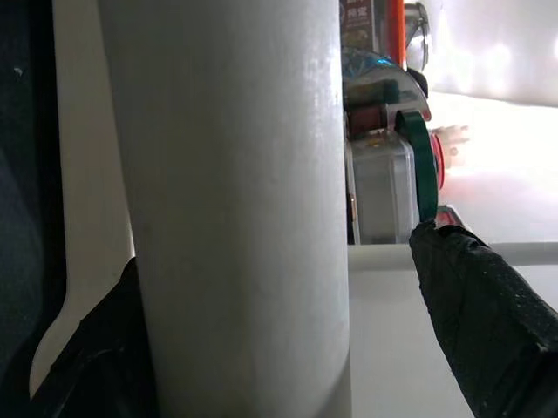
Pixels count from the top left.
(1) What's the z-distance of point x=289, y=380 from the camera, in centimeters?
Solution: 6.2 cm
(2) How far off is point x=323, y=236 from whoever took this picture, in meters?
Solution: 0.060 m
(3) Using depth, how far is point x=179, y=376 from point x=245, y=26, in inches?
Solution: 2.3 in
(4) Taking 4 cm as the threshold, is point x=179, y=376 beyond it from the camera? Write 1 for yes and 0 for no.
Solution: 1
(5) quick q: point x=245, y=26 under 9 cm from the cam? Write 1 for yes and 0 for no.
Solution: 1
